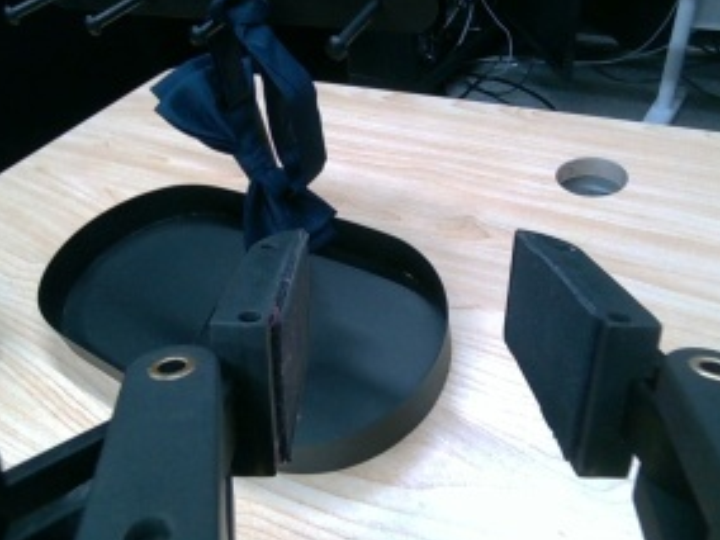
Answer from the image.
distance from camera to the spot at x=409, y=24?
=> 23 cm
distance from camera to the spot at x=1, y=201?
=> 53 cm
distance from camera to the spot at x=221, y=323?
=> 7 cm
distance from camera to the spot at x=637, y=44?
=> 180 cm
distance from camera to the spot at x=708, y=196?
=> 37 cm
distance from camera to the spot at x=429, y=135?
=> 48 cm
